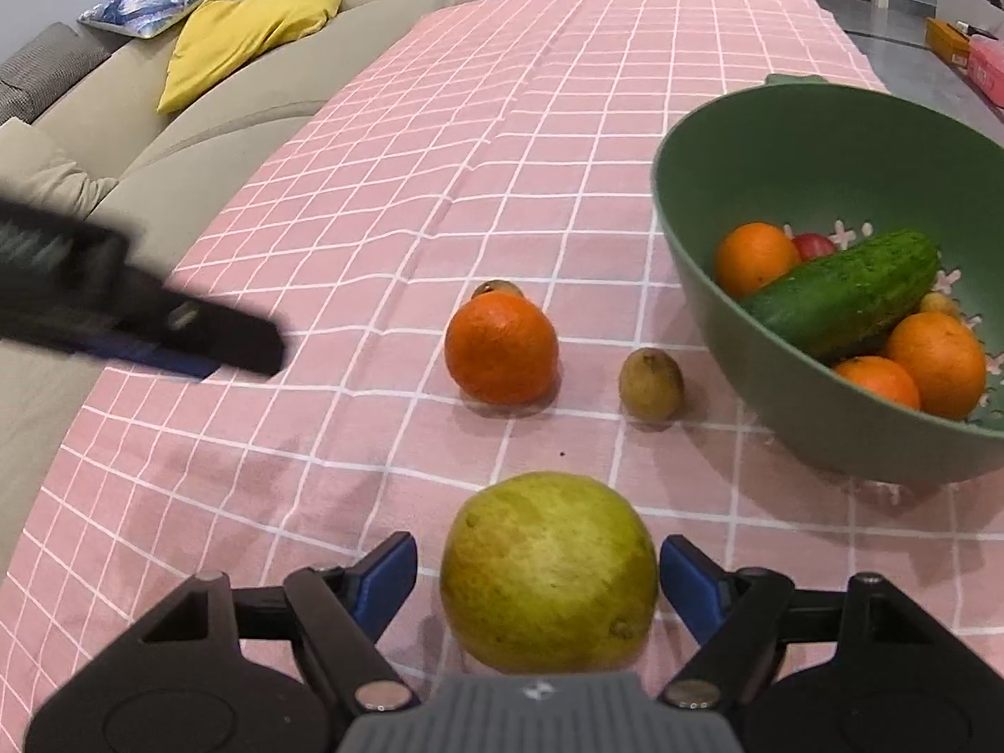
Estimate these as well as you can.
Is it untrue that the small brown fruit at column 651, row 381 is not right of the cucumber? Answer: No.
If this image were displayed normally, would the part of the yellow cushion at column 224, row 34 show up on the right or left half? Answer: Left.
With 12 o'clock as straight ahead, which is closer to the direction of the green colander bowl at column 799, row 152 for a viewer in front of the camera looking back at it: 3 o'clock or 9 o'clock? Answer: 9 o'clock.
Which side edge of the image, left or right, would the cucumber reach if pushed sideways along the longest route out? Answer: Left.
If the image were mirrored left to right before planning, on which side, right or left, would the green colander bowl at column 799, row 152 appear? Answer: Left.
